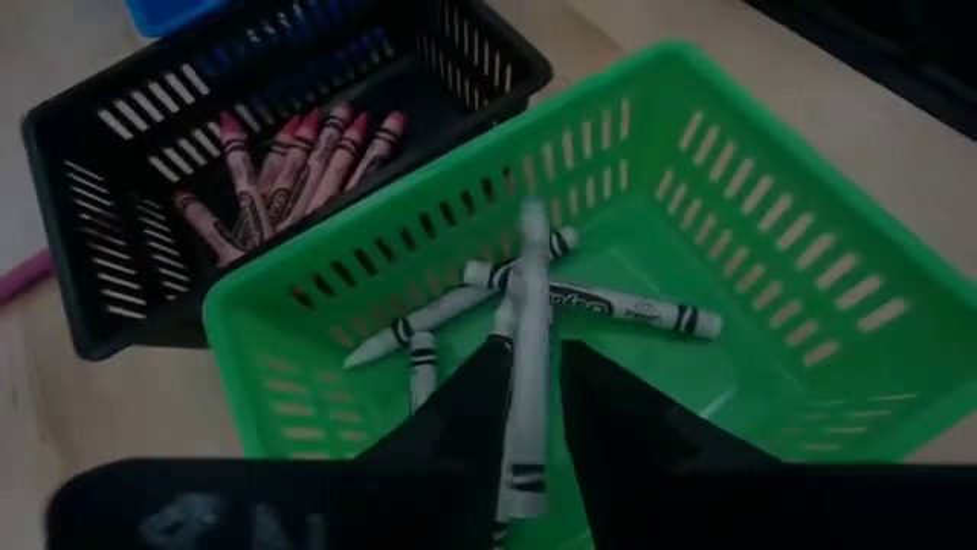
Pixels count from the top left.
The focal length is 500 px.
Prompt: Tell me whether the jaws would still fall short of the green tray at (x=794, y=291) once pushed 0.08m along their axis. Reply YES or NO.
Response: NO.

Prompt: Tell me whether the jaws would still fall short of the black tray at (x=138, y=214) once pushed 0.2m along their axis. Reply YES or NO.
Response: NO.

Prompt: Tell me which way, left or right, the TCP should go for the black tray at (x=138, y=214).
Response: left

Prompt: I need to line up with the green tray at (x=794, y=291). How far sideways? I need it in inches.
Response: right 3.0

